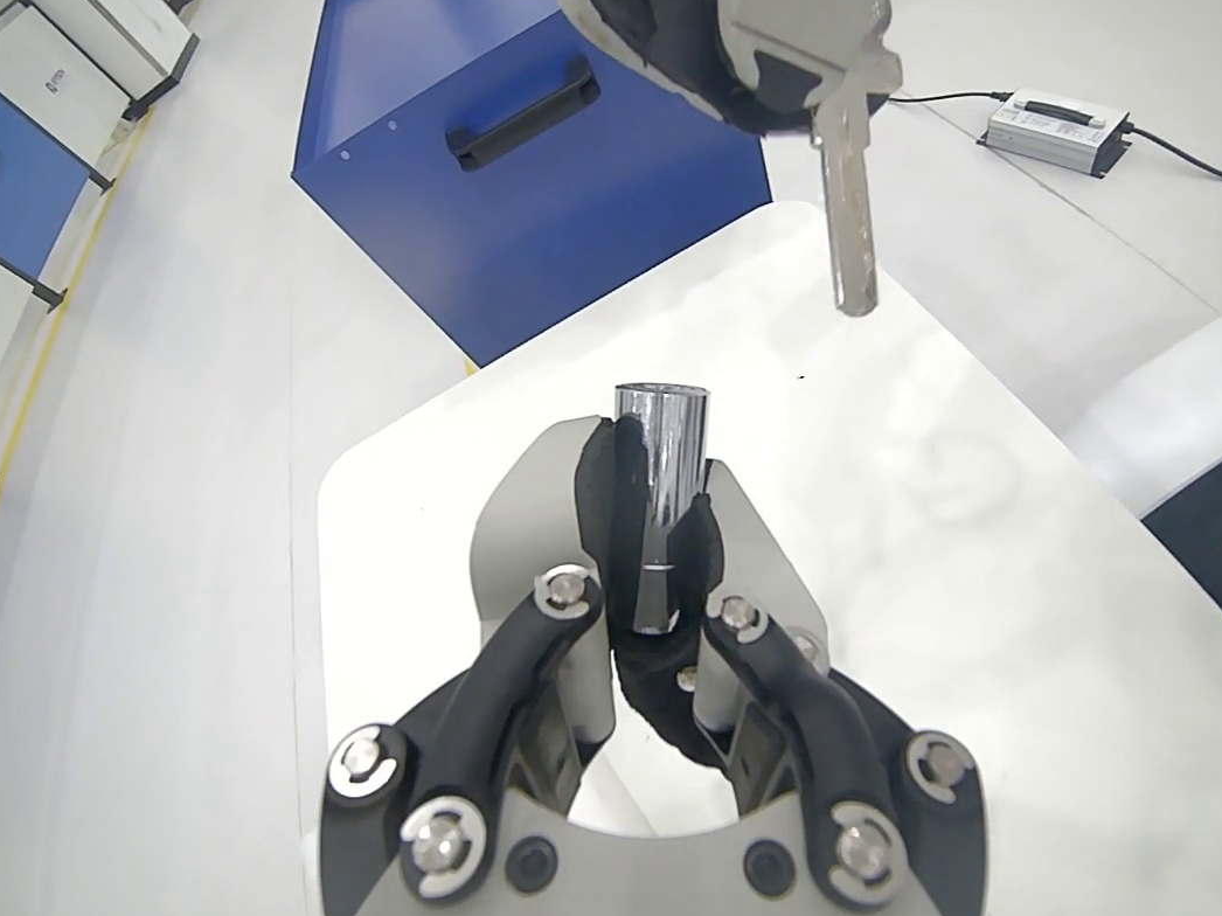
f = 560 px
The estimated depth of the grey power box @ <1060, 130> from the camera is 115.5 centimetres.
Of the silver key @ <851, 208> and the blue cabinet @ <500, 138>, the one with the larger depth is the blue cabinet.
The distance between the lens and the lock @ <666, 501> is 10.9 centimetres.
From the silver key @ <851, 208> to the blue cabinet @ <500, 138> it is 48.6 centimetres.
